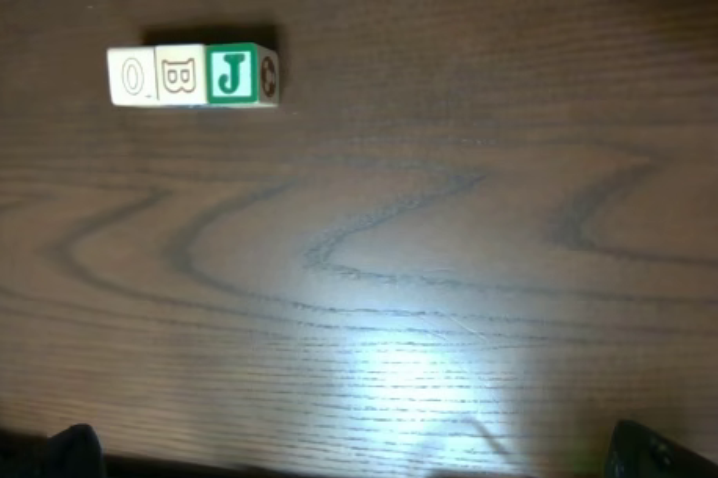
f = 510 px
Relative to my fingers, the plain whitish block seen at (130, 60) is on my left.
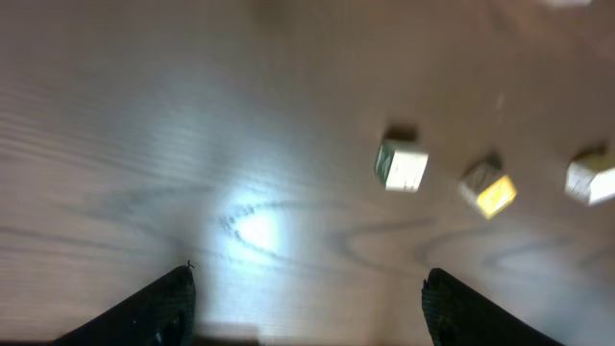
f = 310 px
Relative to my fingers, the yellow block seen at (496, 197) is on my right.
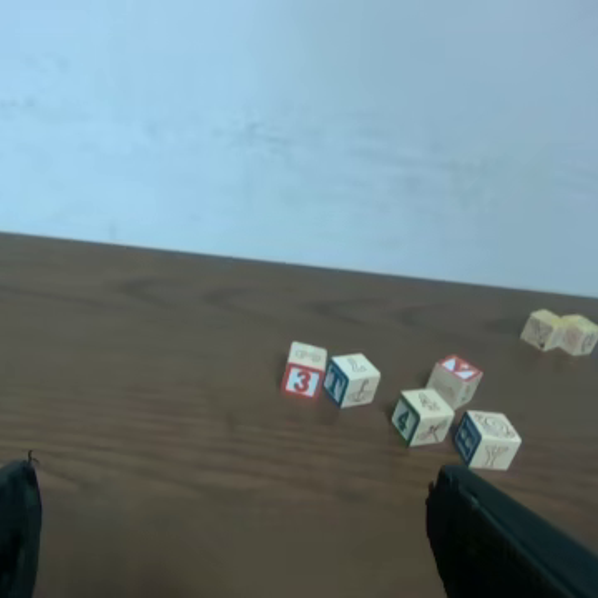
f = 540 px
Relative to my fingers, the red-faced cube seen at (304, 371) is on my right.
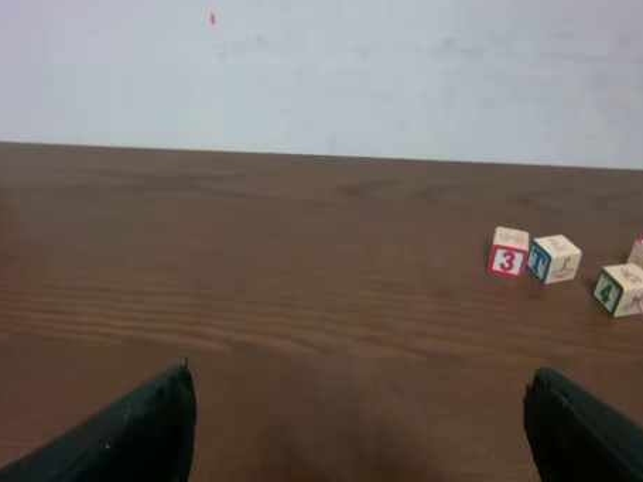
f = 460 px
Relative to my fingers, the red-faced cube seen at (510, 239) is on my right.
